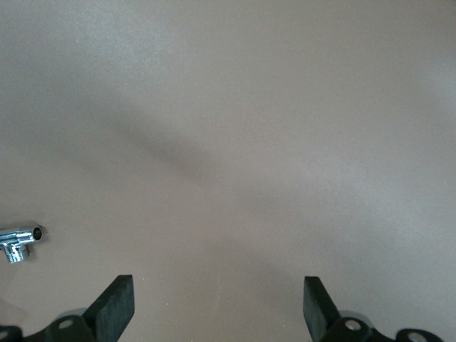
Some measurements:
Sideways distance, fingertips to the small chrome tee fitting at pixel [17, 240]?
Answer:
22.7 centimeters left.
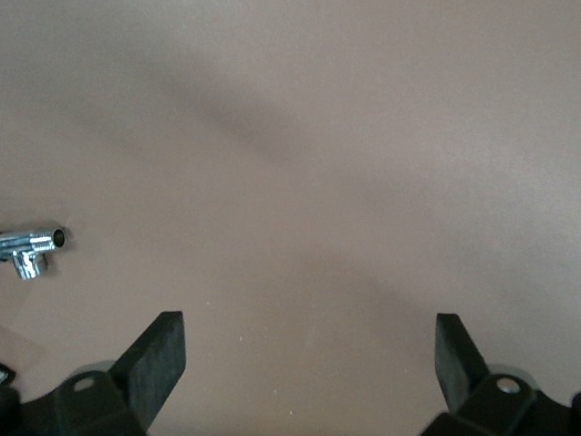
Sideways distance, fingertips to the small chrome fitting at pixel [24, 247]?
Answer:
22.9 centimeters left.
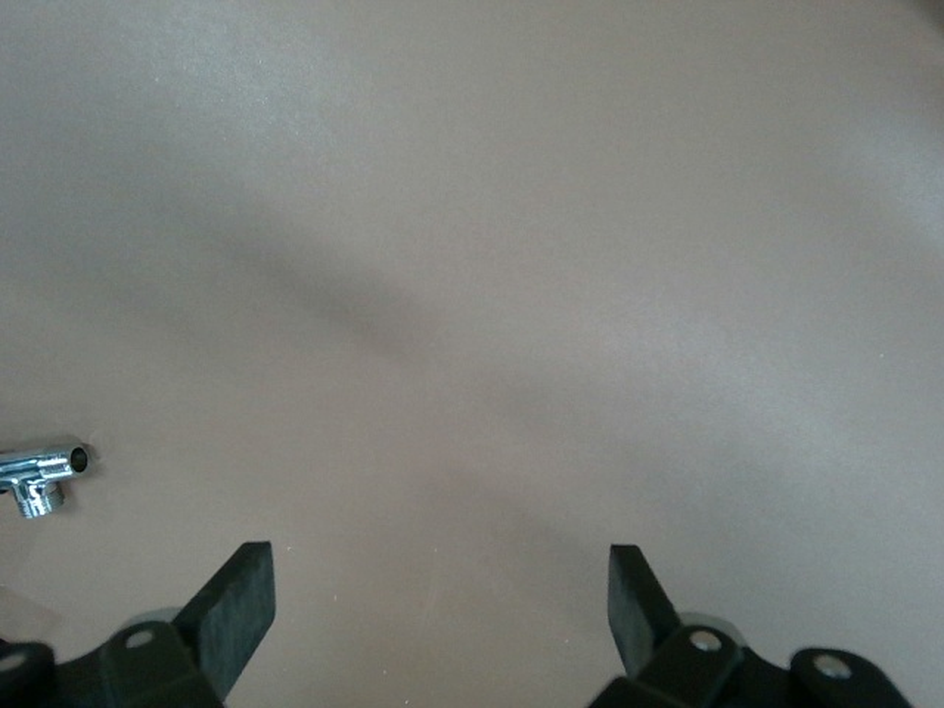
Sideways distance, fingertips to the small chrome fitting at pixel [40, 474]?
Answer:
23.0 centimeters left.
